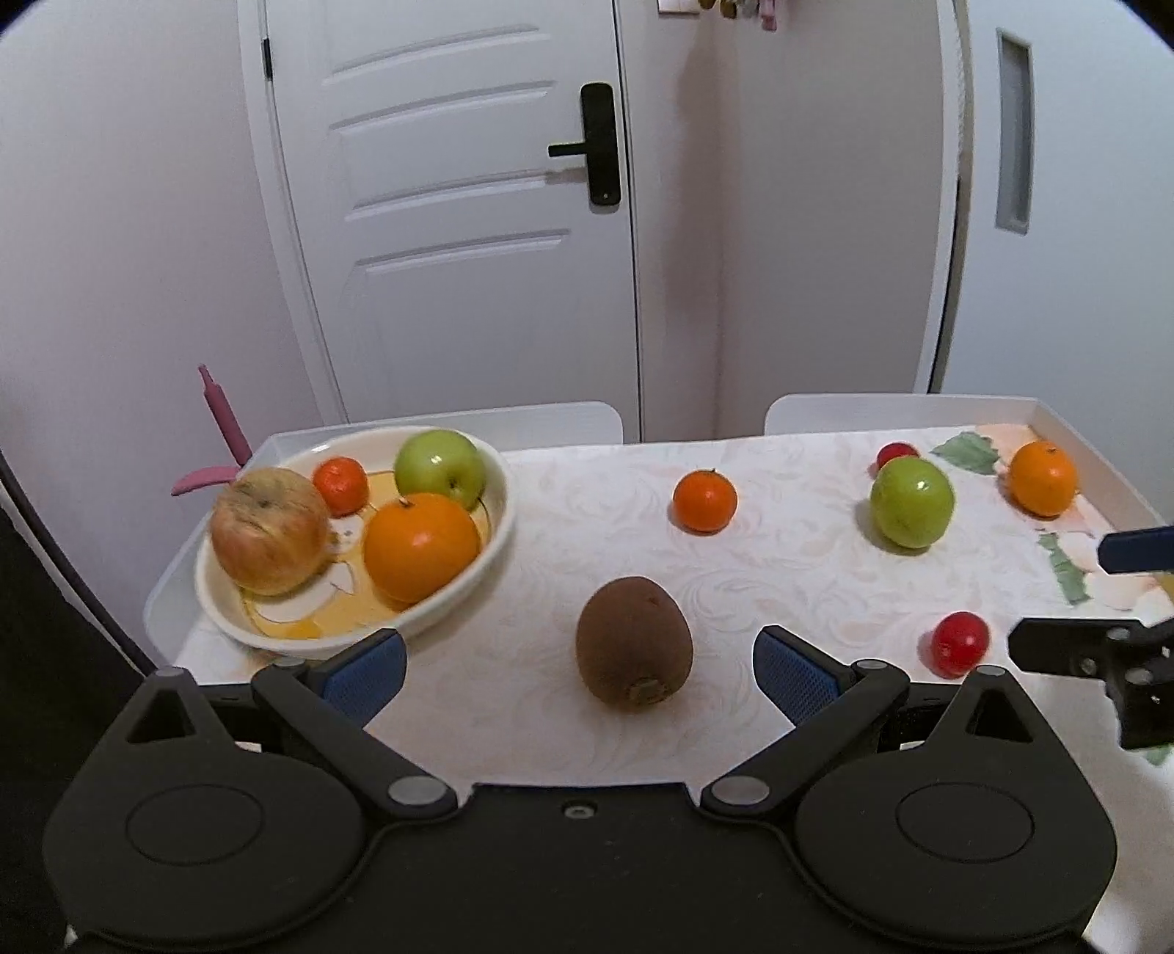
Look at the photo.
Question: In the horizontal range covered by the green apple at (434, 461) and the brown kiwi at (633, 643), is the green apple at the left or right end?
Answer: left

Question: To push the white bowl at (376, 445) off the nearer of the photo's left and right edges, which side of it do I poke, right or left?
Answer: right

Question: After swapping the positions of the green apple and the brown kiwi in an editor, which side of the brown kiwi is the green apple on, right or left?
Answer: right

